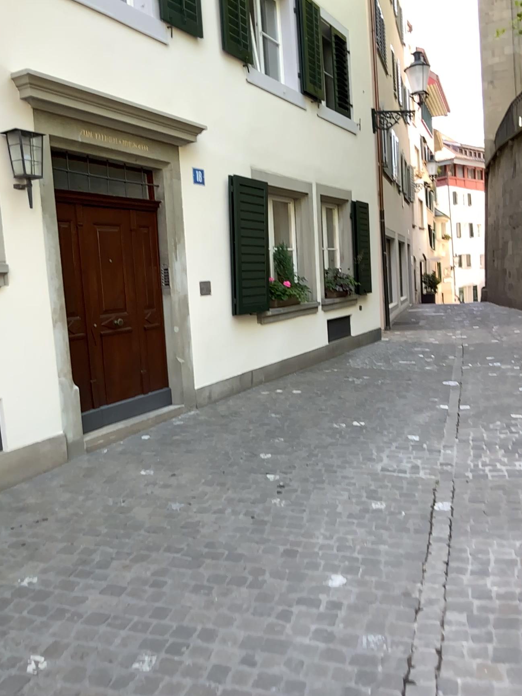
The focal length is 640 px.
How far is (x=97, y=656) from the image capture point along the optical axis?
2.47 m

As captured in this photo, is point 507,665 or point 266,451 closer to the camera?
point 507,665

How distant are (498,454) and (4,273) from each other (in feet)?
12.1

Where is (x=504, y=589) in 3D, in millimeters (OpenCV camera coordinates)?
(1068, 1061, 2835)

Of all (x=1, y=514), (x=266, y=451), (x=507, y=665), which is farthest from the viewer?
(x=266, y=451)

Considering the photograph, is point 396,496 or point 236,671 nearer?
point 236,671

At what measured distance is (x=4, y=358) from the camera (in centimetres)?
439

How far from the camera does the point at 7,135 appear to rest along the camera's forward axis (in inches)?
172

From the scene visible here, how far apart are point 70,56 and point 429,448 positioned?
3.96m

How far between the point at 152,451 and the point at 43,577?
194cm

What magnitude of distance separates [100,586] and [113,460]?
1880 millimetres

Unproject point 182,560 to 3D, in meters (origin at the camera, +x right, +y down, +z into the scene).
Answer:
(-0.39, 1.06, 3.23)

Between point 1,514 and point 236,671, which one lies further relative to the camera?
point 1,514

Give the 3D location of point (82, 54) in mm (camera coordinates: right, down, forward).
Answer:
(-1340, -2212, 4789)

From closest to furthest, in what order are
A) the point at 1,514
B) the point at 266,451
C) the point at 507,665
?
the point at 507,665
the point at 1,514
the point at 266,451

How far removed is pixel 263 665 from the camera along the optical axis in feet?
7.86

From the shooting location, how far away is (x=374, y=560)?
3.19m

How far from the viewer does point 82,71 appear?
15.6ft

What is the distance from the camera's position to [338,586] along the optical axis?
293cm

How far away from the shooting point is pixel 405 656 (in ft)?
7.94

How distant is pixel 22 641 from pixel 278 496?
5.97 ft

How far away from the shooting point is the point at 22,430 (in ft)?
14.9

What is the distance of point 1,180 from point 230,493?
2.60 metres
